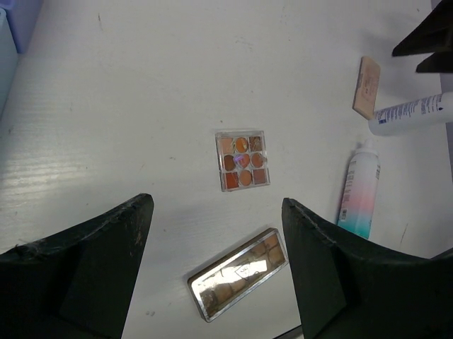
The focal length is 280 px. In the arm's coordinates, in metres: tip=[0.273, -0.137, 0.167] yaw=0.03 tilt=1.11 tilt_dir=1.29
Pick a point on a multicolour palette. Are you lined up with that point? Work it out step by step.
Multicolour palette: pixel (241, 150)
Going straight down, the gripper lands at: (141, 205)
Gap right in the picture ≈ 0.116 m
Gap up in the picture ≈ 0.070 m
Picture right, in the arm's axes = (cos(yaw), sin(yaw)) = (cos(0.03), sin(0.03)) = (1.000, 0.030)
Picture up, in the arm's axes = (-sin(yaw), cos(yaw)) = (-0.030, 1.000)
Move = gap right × picture right + gap up × picture up = 0.116 × (1.000, 0.030) + 0.070 × (-0.030, 1.000) = (0.114, 0.073) m
Goal = tip + move = (0.273, -0.137) + (0.114, 0.073) = (0.387, -0.064) m
Distance to move = √(0.114² + 0.073²) = 0.135 m
Lined up (within 0.02 m)? 0.135 ≥ 0.02, so no
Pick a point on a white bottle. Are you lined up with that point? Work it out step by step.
White bottle: pixel (419, 113)
Going straight down, the gripper lands at: (141, 205)
Gap right in the picture ≈ 0.382 m
Gap up in the picture ≈ 0.142 m
Picture right, in the arm's axes = (cos(yaw), sin(yaw)) = (cos(0.03), sin(0.03)) = (1.000, 0.030)
Picture up, in the arm's axes = (-sin(yaw), cos(yaw)) = (-0.030, 1.000)
Move = gap right × picture right + gap up × picture up = 0.382 × (1.000, 0.030) + 0.142 × (-0.030, 1.000) = (0.378, 0.153) m
Goal = tip + move = (0.273, -0.137) + (0.378, 0.153) = (0.651, 0.016) m
Distance to move = √(0.378² + 0.153²) = 0.408 m
Lined up (within 0.02 m)? 0.408 ≥ 0.02, so no
